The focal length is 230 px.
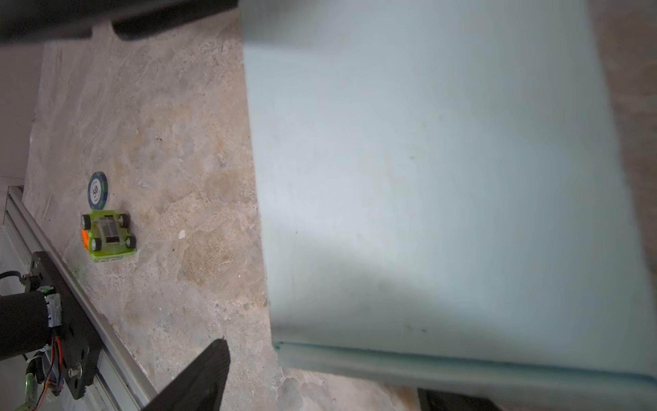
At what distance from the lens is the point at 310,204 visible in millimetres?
78

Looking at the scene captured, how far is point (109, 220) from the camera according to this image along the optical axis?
0.712ft

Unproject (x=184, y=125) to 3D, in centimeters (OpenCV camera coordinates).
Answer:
(-10.9, -7.4, 19.0)

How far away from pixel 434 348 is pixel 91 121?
39.0 centimetres

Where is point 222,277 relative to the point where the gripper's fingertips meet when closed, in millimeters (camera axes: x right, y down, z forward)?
(-66, -13, 71)

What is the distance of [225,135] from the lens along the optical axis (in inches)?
6.57

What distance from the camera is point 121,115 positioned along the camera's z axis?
238mm

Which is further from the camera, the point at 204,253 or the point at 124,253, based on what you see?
the point at 124,253

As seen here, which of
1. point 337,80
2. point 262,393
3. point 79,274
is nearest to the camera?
point 337,80

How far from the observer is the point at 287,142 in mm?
79

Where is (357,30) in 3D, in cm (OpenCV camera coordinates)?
(1.2, -5.5, 7.1)

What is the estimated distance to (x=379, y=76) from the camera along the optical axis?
0.227ft

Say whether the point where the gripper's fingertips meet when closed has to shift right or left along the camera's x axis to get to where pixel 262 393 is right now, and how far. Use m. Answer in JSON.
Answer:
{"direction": "left", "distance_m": 0.033}

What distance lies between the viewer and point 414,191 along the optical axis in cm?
6.7

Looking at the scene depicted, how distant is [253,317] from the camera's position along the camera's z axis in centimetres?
15.1

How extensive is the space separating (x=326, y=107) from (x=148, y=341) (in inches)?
9.70

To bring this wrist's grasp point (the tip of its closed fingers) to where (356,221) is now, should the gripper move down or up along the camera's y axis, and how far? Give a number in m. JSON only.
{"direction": "up", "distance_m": 0.050}

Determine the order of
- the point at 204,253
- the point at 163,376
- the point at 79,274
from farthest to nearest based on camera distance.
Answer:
1. the point at 79,274
2. the point at 163,376
3. the point at 204,253

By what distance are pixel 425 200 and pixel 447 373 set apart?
0.159ft

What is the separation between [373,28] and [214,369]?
11.4 centimetres

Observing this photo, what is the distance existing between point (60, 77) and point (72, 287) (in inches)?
10.66

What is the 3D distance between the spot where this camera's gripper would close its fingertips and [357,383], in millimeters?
42

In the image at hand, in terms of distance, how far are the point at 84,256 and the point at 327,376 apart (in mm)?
324

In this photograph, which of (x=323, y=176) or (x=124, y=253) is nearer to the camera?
(x=323, y=176)

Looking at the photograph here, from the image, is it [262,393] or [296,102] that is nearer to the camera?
[296,102]

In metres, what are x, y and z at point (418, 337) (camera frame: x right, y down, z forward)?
(0.032, 0.034, 0.072)

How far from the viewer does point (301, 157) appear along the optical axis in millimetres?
77
